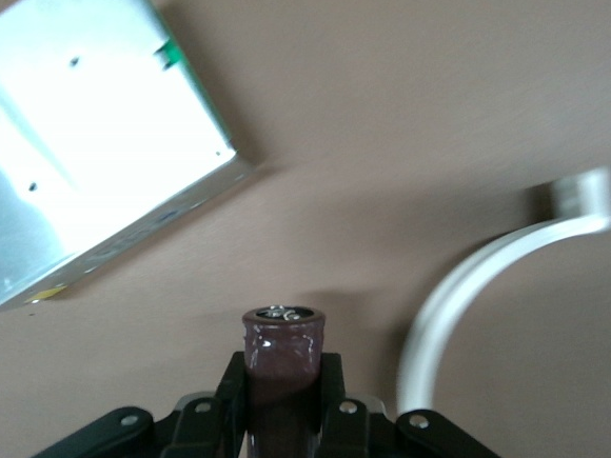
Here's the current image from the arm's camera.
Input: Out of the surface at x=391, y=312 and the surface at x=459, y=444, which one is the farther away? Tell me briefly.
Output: Farther: the surface at x=391, y=312
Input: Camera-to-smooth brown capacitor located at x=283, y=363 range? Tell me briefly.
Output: About 13.8 cm from the camera.
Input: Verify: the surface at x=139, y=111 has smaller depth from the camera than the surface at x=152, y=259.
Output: yes
